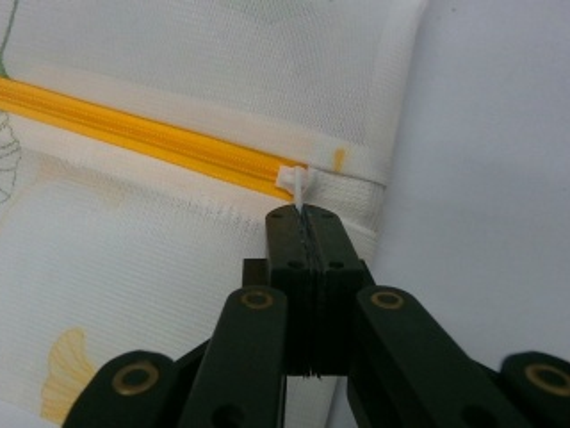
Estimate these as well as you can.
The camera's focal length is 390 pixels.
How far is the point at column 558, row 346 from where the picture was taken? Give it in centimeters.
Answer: 11.9 centimeters
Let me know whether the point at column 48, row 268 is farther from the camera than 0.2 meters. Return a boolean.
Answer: false
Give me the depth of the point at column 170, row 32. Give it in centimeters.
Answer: 14.7 centimeters
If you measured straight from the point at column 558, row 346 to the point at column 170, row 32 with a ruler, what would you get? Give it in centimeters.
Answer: 16.9 centimeters
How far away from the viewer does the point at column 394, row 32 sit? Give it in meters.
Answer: 0.135 meters
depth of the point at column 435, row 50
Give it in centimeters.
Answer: 13.3 centimeters
